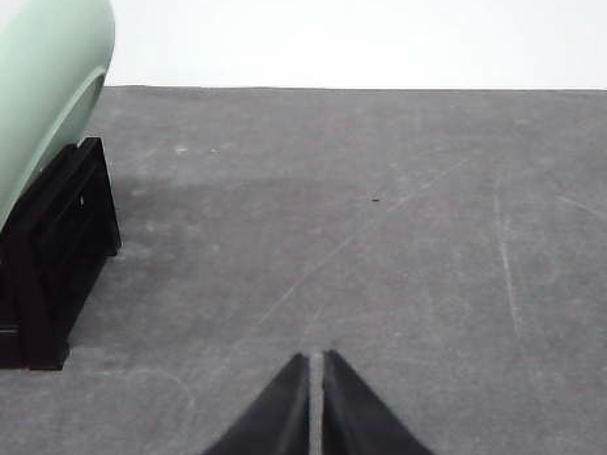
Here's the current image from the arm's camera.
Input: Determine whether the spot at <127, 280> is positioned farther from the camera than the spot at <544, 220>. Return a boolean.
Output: false
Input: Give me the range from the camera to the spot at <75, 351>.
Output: approx. 31.6 cm
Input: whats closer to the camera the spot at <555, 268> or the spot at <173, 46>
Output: the spot at <555, 268>
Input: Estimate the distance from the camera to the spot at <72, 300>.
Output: approx. 33.1 cm
